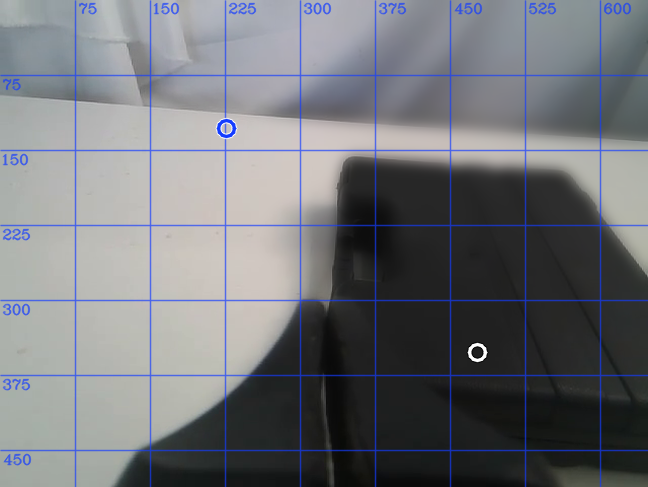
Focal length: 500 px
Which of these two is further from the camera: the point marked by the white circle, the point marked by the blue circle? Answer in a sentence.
Seen from the camera, of the point marked by the white circle and the point marked by the blue circle the further one is the point marked by the blue circle.
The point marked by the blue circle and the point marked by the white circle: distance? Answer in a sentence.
As the crow flies, the point marked by the blue circle to the point marked by the white circle is 47.1 centimetres.
